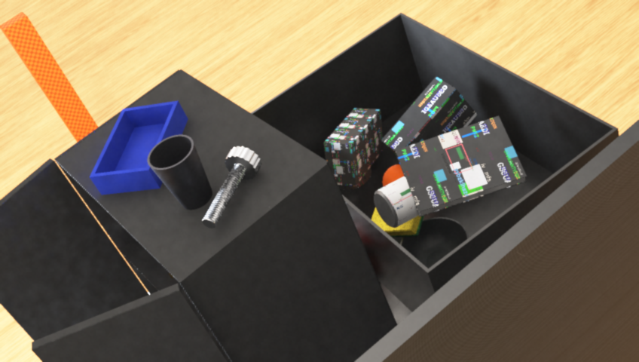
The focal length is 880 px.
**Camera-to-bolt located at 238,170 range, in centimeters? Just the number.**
121

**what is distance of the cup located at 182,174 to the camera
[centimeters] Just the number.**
118

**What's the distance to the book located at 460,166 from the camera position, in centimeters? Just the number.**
154

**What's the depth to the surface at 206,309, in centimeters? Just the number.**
118

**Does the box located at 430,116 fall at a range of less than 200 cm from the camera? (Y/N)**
Y

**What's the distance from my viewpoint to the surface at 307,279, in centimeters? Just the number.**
128

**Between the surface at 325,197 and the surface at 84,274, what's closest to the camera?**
surface at 325,197

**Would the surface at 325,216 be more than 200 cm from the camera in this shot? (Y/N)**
N

